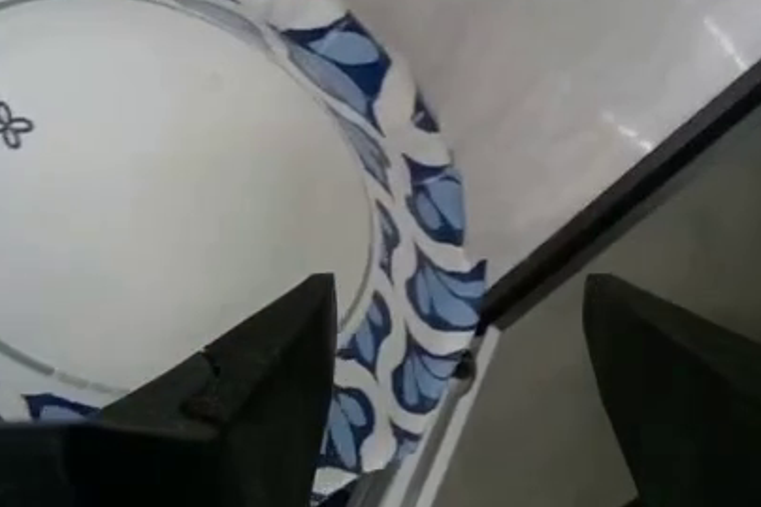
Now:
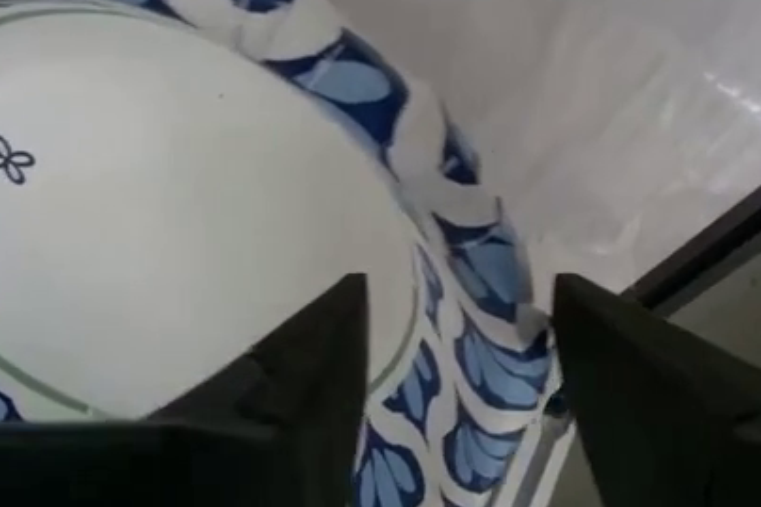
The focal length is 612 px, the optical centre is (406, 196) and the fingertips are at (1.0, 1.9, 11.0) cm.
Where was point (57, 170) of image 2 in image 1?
[53, 139]
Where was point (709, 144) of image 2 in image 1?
[573, 148]
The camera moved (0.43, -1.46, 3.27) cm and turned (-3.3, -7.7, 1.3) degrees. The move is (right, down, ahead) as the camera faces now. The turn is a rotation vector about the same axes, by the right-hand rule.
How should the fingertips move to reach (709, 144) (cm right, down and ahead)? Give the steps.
Same point in image 1: (573, 148)
Lens distortion: small
With the camera's turn undone = (573, 148) rotated by (3.3, 7.7, -1.3) degrees = (665, 104)
Disparity in x = 665 − 709 = -44 px
Pixels from centre = 665 − 406 = 259 px
Depth = (focal length × move right − pixels from centre × move ahead) / disparity = (612 × 0.43 − 259 × 3.27) / (-44) = (263.16 − 846.93) / (-44) = -583.77 / (-44) = 13.3 cm
Right of the camera = (x − centre x) × depth / focal length = (709 − 406) × 13.3 / 612 = 6.6 cm
Down from the camera = (y − centre y) × depth / focal length = (144 − 196) × 13.3 / 612 = -1.1 cm
From the fingertips = (right, down, depth) − fingertips = (6.6, -1.1, 13.3) − (1.0, 1.9, 11.0) = (5.6, -3.0, 2.3) cm
If I closed now, would that point be between the fingertips? no
